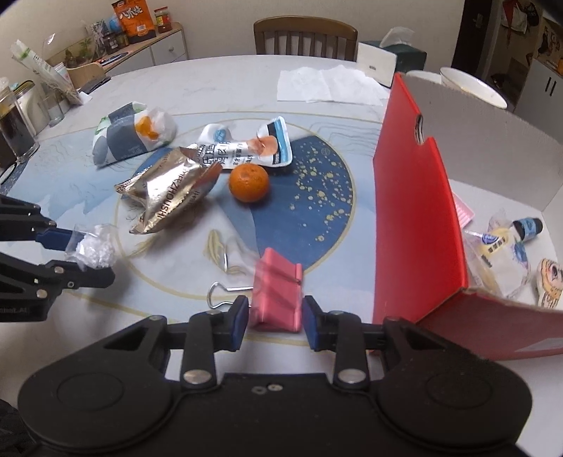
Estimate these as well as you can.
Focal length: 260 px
### Would you say the white bowl near x=454, y=78 or the orange near x=249, y=181 is farther from the camera?
white bowl

### I'm about to grab the orange near x=249, y=181. How wide is it, in cm? Digits only.
3.4

### distance camera the pink binder clip near x=276, y=289
Give it in cm. Digits only.
15.2

